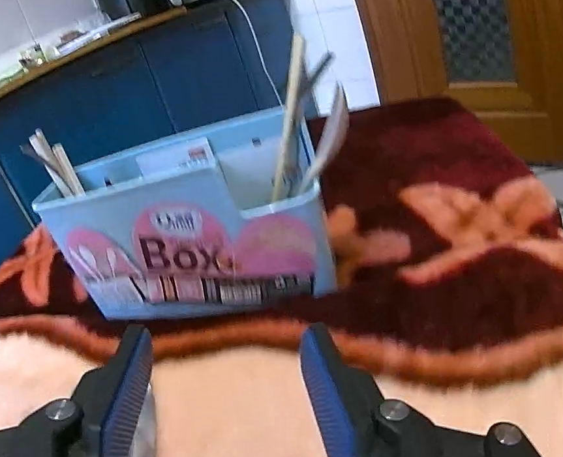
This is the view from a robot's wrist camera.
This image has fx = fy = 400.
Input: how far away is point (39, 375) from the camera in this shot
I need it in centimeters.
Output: 24.1
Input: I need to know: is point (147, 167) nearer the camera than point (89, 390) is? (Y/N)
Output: N
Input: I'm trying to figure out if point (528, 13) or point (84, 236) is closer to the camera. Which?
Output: point (84, 236)
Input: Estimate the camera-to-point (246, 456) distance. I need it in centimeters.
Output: 16.9
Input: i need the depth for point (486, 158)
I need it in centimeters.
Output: 33.0
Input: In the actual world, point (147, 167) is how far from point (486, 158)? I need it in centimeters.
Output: 29.1
